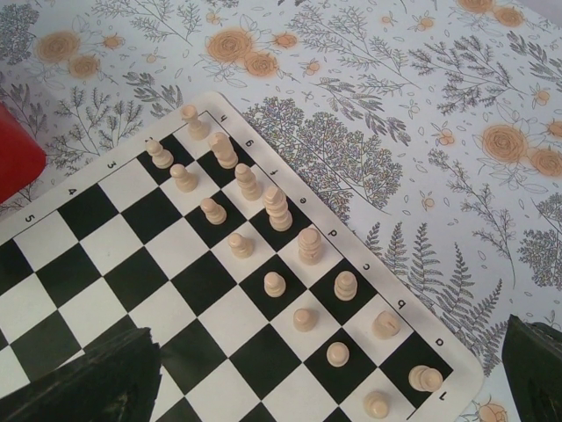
Is the board at (109, 261) inside 0.42 m of the manipulator's finger tips?
Yes
